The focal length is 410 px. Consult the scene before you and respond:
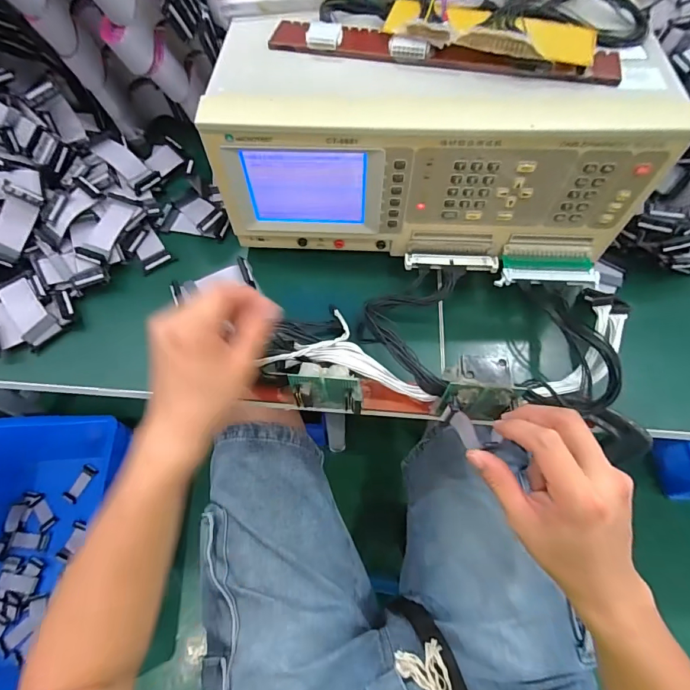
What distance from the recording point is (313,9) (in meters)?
0.424

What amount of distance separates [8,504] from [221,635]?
999 millimetres

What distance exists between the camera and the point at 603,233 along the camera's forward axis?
0.447m

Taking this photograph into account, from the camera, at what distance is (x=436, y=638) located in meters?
0.404

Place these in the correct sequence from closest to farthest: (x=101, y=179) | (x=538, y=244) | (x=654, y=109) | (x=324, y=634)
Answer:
(x=654, y=109)
(x=324, y=634)
(x=538, y=244)
(x=101, y=179)

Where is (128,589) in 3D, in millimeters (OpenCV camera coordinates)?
(-166, 188, 312)

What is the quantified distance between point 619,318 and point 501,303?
4.58 inches

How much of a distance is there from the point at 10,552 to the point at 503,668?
3.972 ft

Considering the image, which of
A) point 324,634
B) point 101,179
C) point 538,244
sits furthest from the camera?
point 101,179

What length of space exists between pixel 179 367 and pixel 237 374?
0.048 metres

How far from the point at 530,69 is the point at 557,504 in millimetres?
361

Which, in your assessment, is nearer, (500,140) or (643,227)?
(500,140)

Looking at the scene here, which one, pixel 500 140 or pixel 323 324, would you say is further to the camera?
pixel 323 324

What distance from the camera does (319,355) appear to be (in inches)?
15.85

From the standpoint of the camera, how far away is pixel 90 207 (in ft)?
1.635

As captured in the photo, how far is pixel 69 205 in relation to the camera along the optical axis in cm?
49.2

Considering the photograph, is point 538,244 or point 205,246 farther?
point 205,246

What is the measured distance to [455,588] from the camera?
478mm

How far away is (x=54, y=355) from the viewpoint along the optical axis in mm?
478

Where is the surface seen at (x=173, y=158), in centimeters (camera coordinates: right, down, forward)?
(-24.2, -26.3, 56.9)

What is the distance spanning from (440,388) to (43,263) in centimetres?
47.5

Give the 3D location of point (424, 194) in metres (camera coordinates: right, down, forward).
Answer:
(0.079, -0.151, 0.413)

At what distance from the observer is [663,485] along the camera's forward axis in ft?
3.663
